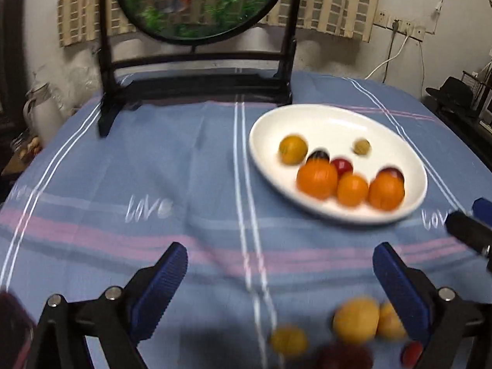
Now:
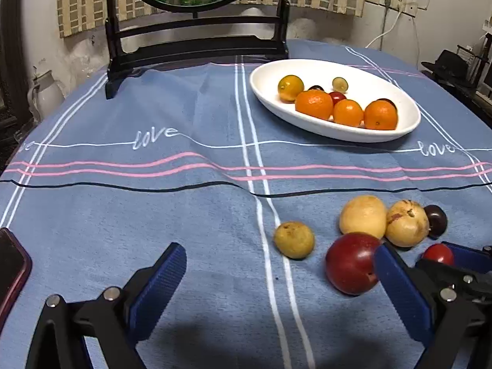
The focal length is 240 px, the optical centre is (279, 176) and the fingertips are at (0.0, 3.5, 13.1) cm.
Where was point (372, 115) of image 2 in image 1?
[377, 192]
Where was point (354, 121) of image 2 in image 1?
[358, 199]
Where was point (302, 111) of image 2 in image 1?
[305, 189]
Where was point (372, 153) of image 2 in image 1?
[372, 233]
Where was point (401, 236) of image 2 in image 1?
[392, 334]
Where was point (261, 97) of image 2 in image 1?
[260, 167]
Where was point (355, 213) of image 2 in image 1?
[348, 318]
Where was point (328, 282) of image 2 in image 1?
out of view
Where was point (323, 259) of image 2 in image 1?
[314, 355]
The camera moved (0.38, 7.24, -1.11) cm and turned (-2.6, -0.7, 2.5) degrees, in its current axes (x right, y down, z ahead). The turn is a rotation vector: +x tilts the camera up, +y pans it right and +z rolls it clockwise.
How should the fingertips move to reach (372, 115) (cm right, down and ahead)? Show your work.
Same point in image 1: (377, 192)
Lens distortion: too large to triangulate
Depth ≈ 25.7 cm
Right of the camera ≈ 10.8 cm
Down from the camera ≈ -7.0 cm
Offset = (right, down, depth) - fingertips = (10.8, -7.0, 25.7) - (0.0, 3.5, 13.1) = (10.8, -10.5, 12.6) cm
Between the fingers? no
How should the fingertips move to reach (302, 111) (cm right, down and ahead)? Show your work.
Same point in image 1: (305, 189)
Lens distortion: small
Corrected for the turn = (305, 189) rotated by (2.6, 0.7, -2.5) degrees = (308, 177)
Parallax in y = 177 - 111 = 66 px
Pixels from centre = 177 - 176 = 1 px
Depth = (focal length · move down - pixels from centre · move ahead) / parallax = (240 · 7.24 - 1 · (-1.11)) / 66 = (1737.6 - (-1.11)) / 66 = 1738.71 / 66 = 26.3 cm
Right of the camera ≈ 2.6 cm
Down from the camera ≈ -7.4 cm
Offset = (right, down, depth) - fingertips = (2.6, -7.4, 26.3) - (0.0, 3.5, 13.1) = (2.6, -10.9, 13.2) cm
Between the fingers? no
